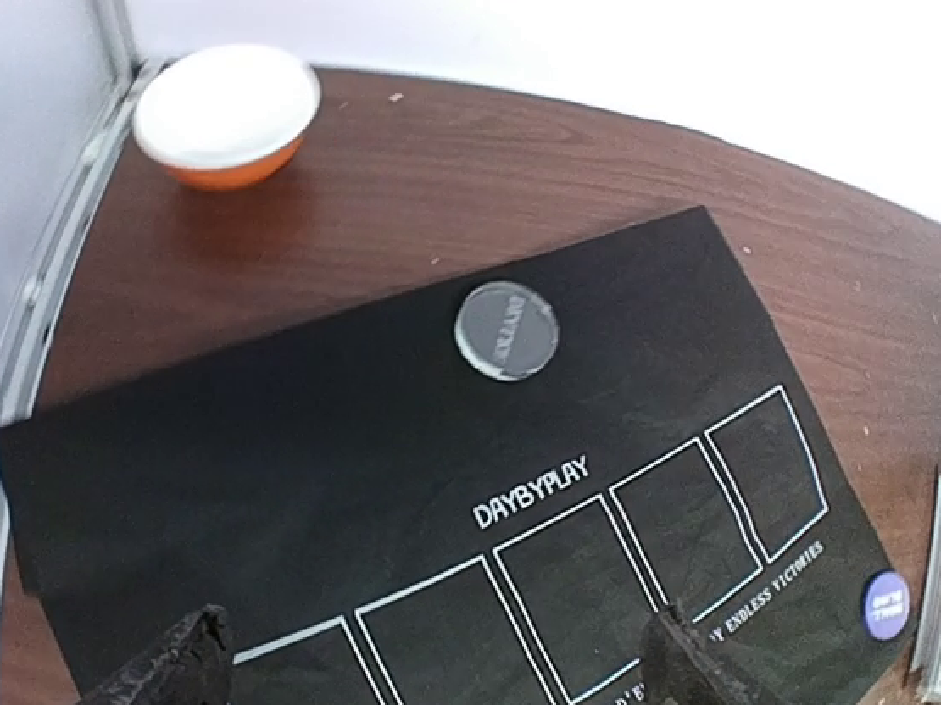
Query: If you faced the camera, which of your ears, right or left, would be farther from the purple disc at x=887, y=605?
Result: right
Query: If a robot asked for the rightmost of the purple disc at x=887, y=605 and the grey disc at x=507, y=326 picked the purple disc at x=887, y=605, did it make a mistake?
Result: no
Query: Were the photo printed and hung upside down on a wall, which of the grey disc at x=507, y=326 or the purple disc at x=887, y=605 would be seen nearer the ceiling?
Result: the purple disc
